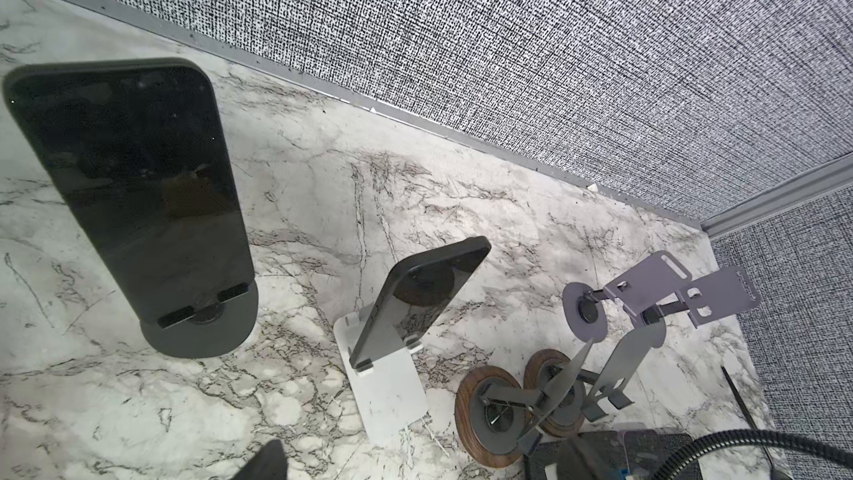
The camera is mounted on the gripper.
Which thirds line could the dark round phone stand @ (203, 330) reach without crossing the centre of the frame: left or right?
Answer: Left.
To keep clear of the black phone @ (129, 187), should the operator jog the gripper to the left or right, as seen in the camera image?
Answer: Right.
